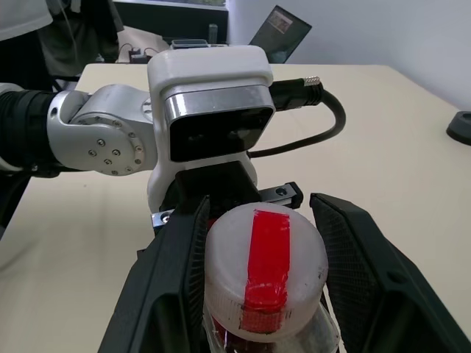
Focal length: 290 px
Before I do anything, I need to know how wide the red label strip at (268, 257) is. It's about 11 mm across.
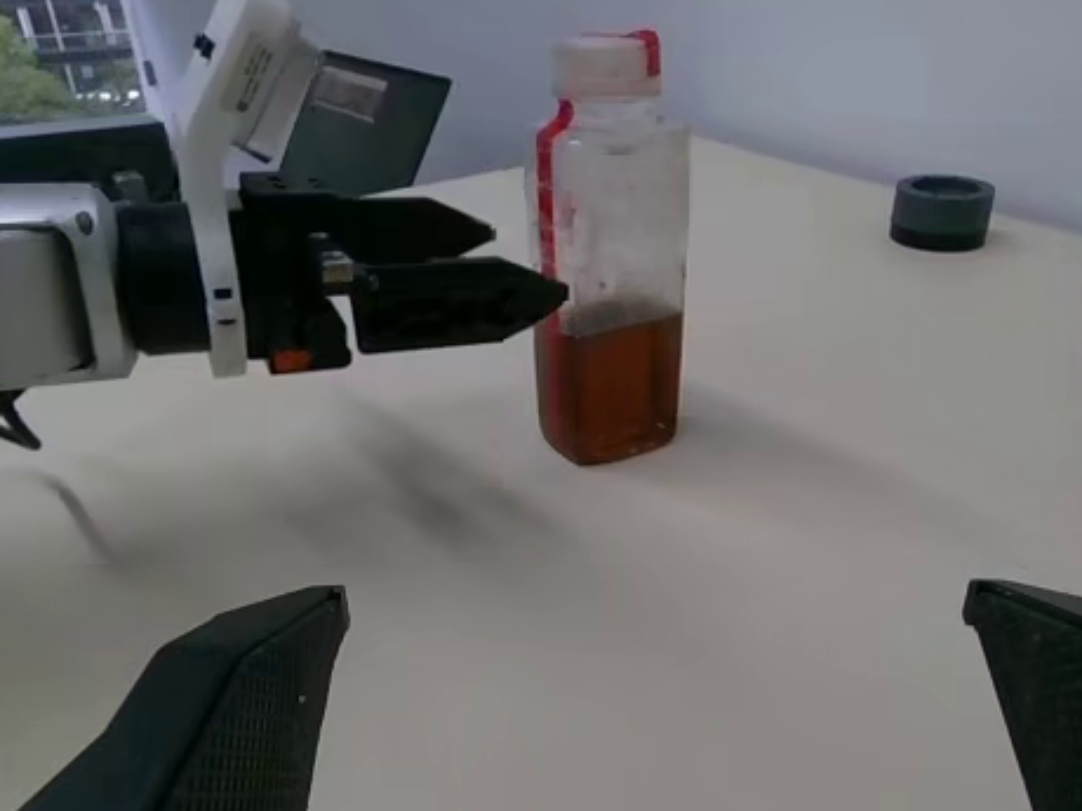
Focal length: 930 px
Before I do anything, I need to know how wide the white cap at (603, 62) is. It's about 20 mm across.
